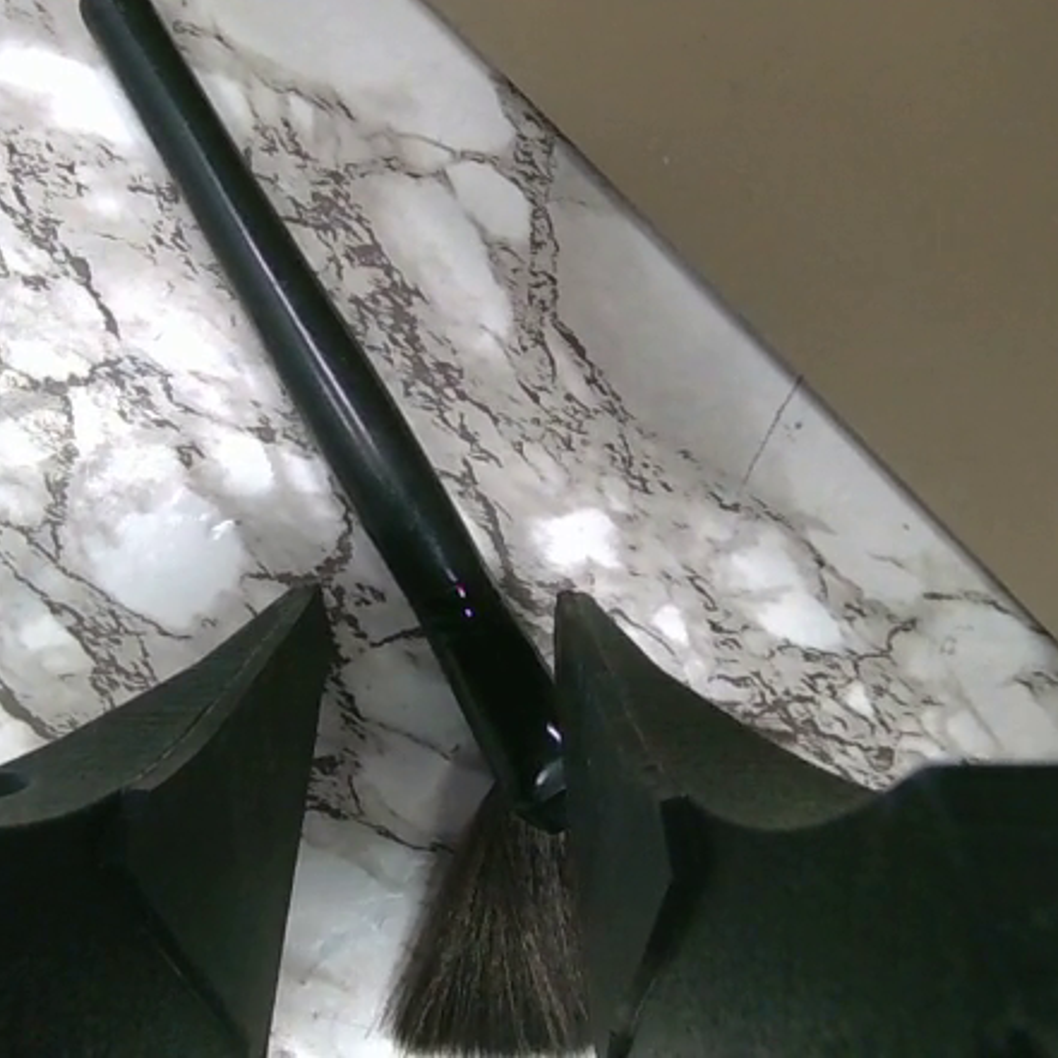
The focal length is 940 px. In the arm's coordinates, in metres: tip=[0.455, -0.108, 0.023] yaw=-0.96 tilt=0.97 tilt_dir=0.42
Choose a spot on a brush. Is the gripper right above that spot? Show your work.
Brush: pixel (488, 987)
Spot straight below the gripper: (435, 613)
Offset right in the picture ~ 0.009 m
Offset up in the picture ~ -0.060 m
Picture right, in the arm's axes = (cos(yaw), sin(yaw)) = (cos(-0.96), sin(-0.96)) = (0.574, -0.819)
Picture up, in the arm's axes = (-sin(yaw), cos(yaw)) = (0.819, 0.574)
Move = offset right * picture right + offset up * picture up = 0.009 * (0.574, -0.819) + (-0.060) * (0.819, 0.574) = (-0.044, -0.042) m
New position = tip + move = (0.455, -0.108) + (-0.044, -0.042) = (0.411, -0.150) m
Length of the move = sqrt((-0.044)**2 + (-0.042)**2) = 0.061 m
Lined up (within 0.02 m)? 0.061 >= 0.02, so no
